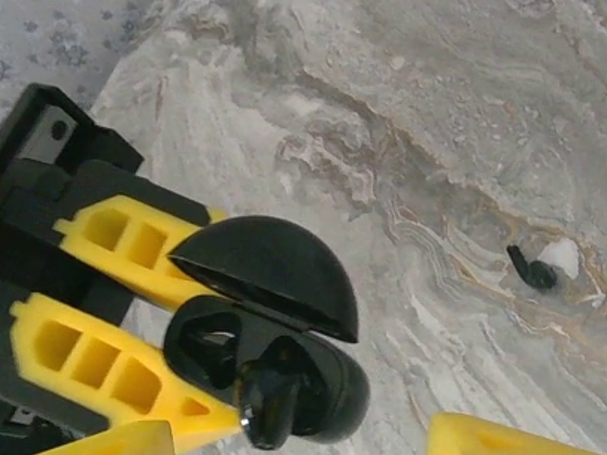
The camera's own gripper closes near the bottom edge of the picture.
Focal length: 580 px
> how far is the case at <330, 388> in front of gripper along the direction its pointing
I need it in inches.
Approx. 0.8 in
